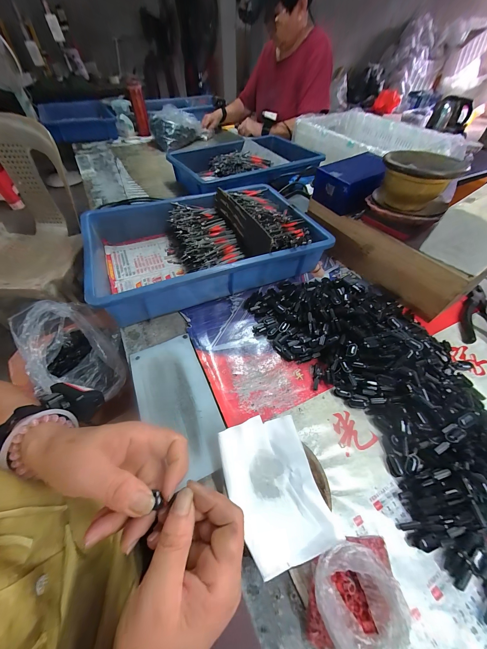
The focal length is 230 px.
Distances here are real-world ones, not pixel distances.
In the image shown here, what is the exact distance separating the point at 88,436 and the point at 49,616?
0.151 m

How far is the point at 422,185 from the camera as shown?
361mm

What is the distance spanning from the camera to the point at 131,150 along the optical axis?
102.7 cm

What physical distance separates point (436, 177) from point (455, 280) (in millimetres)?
154

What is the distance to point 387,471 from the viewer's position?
277mm

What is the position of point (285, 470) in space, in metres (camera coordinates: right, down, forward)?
(0.048, 0.166, 0.267)

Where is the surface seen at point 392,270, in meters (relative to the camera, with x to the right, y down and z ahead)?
(0.279, -0.101, 0.440)

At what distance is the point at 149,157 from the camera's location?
964 millimetres

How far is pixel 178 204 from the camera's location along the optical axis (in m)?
0.528

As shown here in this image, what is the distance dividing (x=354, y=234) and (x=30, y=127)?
1178 mm

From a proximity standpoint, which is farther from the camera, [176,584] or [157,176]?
[157,176]

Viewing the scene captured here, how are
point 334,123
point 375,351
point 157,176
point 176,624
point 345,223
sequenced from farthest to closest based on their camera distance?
1. point 334,123
2. point 157,176
3. point 345,223
4. point 375,351
5. point 176,624

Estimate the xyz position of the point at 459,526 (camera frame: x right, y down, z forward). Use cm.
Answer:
(21.5, 20.2, 23.4)

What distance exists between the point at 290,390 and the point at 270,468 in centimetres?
10.5

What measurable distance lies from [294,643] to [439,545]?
0.162 metres

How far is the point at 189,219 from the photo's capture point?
504mm

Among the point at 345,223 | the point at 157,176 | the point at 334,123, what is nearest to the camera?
the point at 345,223

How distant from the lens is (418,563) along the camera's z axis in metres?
0.228

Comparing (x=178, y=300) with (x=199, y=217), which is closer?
(x=178, y=300)

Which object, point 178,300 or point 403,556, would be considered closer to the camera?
point 403,556

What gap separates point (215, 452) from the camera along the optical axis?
11.06 inches

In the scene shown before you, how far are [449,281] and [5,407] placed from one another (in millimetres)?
617

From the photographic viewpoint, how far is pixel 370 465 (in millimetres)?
279
